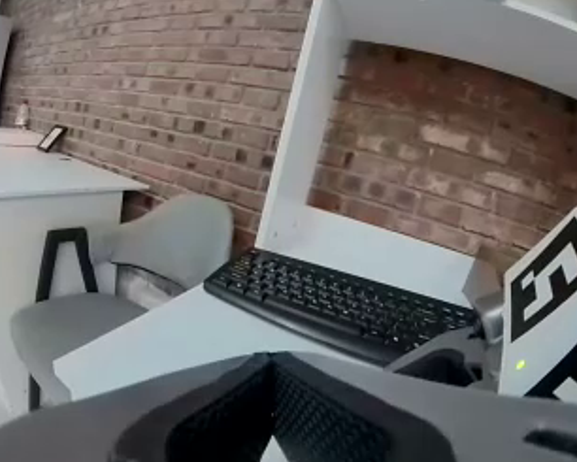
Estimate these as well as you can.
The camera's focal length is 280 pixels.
Prompt: Pixel (x=134, y=280) vs pixel (x=68, y=334), which is nearer the lens?
Response: pixel (x=68, y=334)

Prompt: Find the distance between pixel (x=176, y=140) and the camera. Answer in inches.
Response: 34.4 inches

Prompt: How far off is pixel (x=364, y=302) from pixel (x=462, y=232)? Answer in inches.
Response: 18.3 inches

Prompt: Estimate the camera's range to pixel (x=462, y=232). Answer in inches.
Response: 26.2 inches

Prompt: Is pixel (x=370, y=434) more in the foreground than pixel (x=364, y=302)?
Response: yes

Prompt: How far away does pixel (x=442, y=176) sit from the point where this was shot? Answer in inches.
Response: 25.9 inches

Prompt: Estimate the distance that separates pixel (x=176, y=140) and pixel (x=370, y=434). Answer in inches.
Response: 38.1 inches

Prompt: Distance of pixel (x=134, y=280) relative to pixel (x=68, y=334)? Answer in inches.
Response: 17.9 inches

